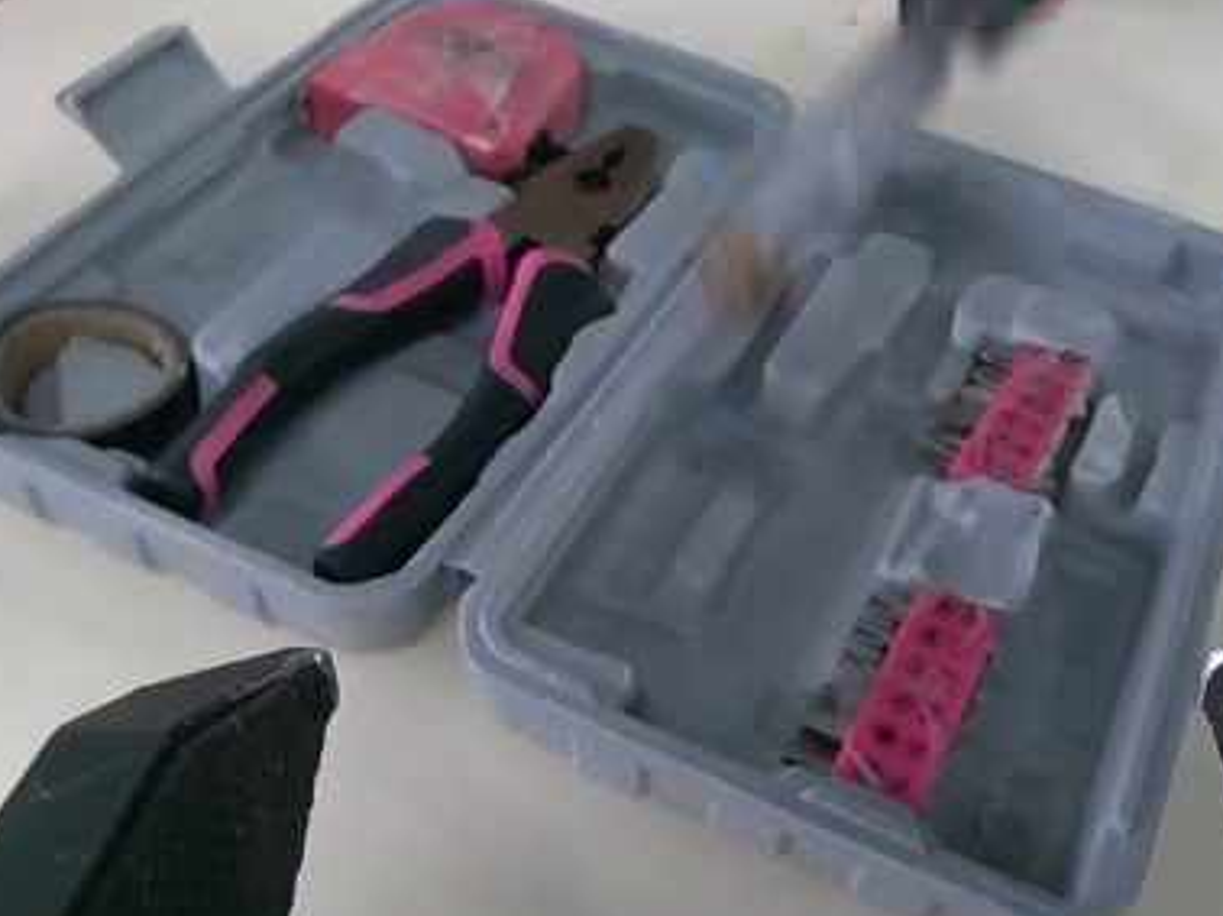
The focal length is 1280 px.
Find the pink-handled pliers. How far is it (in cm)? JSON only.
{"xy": [496, 406], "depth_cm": 25.1}
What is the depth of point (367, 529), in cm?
22.7
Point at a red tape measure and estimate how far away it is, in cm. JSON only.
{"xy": [438, 63], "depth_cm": 31.9}
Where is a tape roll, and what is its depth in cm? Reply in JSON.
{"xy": [82, 367], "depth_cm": 25.3}
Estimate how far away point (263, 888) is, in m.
0.09
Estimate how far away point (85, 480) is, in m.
0.22
